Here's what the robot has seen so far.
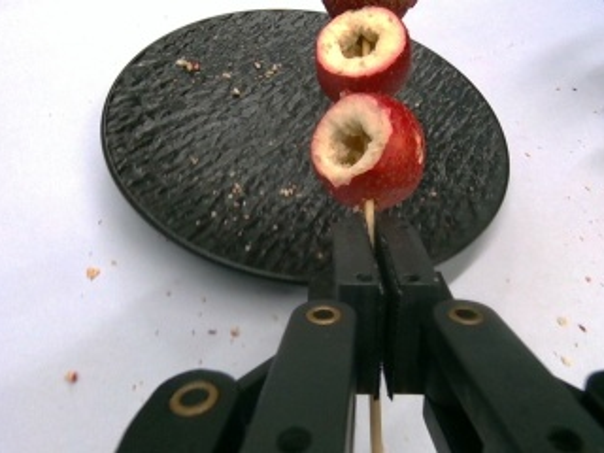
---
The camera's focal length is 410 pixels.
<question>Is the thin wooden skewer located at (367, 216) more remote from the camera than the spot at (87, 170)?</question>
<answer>No.</answer>
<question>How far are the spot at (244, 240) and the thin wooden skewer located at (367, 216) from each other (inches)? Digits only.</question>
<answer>3.0</answer>
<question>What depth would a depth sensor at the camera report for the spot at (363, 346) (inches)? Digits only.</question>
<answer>3.1</answer>
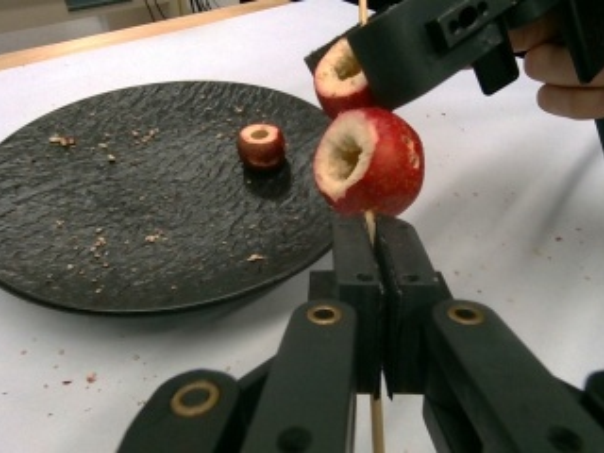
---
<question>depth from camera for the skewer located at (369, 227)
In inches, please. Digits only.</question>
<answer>3.9</answer>
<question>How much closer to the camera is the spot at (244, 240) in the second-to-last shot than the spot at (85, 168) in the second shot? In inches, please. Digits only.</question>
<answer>3.0</answer>
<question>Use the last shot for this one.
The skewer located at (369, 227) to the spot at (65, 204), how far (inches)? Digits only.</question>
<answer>7.3</answer>
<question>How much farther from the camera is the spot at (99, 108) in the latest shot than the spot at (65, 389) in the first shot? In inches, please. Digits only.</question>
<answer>5.2</answer>
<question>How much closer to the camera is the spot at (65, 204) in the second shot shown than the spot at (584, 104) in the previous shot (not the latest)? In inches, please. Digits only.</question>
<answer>2.6</answer>
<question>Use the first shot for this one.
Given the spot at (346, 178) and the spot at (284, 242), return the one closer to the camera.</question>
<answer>spot at (346, 178)</answer>
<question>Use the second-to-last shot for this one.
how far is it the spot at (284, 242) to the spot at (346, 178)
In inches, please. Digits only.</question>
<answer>3.1</answer>
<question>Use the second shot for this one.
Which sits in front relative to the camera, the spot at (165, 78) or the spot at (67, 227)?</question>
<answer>spot at (67, 227)</answer>
